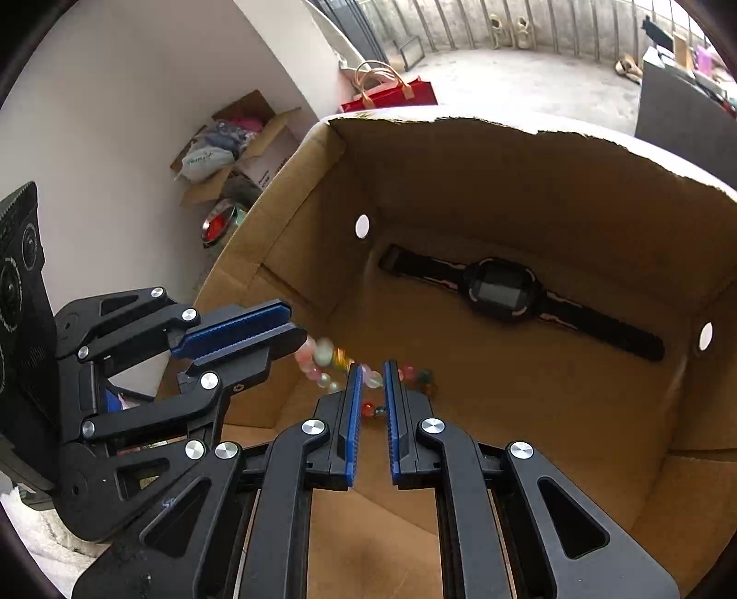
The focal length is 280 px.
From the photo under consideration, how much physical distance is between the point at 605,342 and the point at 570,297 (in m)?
0.040

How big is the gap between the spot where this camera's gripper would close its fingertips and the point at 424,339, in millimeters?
78

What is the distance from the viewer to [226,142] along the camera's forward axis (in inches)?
30.42

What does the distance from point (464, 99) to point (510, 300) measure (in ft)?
4.815

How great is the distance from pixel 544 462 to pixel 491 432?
10.6 cm

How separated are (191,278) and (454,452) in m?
1.506

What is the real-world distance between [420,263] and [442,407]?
0.106m

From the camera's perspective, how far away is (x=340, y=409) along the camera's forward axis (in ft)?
0.304

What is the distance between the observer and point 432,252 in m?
0.216

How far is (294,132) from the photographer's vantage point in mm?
936

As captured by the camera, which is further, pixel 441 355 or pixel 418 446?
pixel 441 355

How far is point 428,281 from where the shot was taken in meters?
0.210

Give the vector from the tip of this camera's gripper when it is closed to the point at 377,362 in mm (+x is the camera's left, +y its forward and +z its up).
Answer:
(-1, 78, -6)

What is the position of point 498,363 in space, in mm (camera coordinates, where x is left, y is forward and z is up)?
(-81, 171, -38)

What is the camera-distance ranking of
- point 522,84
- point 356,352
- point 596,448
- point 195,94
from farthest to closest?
point 522,84, point 195,94, point 356,352, point 596,448

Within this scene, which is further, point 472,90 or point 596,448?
point 472,90

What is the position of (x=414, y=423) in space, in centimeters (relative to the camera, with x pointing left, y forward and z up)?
(-1.3, 8.7, -3.9)

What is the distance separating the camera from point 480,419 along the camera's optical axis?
0.162 m

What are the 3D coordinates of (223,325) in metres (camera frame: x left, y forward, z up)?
(0.080, 0.135, -0.011)

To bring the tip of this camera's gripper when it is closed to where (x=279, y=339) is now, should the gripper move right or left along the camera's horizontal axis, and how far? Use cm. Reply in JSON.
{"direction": "left", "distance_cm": 5.1}

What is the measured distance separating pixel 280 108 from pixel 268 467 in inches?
44.71

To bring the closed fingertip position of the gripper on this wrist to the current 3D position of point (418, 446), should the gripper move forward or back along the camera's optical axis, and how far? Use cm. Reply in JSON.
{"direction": "back", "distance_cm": 5.2}

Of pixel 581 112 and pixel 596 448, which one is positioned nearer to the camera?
pixel 596 448

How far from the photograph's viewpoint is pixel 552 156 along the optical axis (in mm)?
111

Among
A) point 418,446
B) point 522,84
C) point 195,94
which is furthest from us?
point 522,84

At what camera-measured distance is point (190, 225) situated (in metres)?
1.111

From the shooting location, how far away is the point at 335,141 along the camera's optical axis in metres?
0.176
